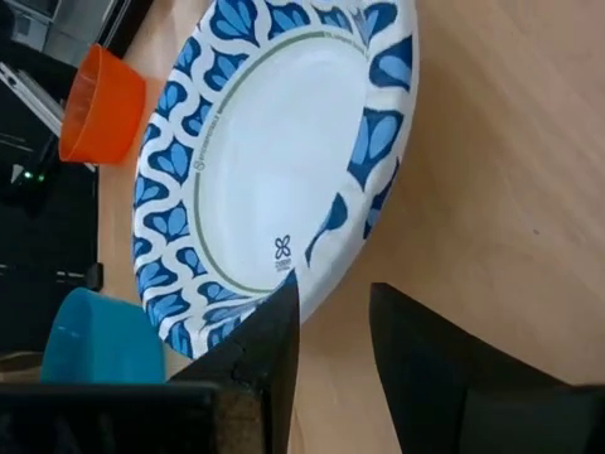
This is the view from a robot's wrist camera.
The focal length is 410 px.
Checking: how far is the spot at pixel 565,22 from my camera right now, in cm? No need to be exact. 12 centimeters
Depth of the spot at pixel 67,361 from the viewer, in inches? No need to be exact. 12 inches
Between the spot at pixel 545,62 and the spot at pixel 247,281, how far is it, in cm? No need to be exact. 14 centimeters
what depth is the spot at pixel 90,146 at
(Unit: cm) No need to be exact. 37 centimeters
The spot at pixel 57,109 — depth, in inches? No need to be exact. 18 inches
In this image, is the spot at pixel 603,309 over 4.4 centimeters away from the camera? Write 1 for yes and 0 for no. 1
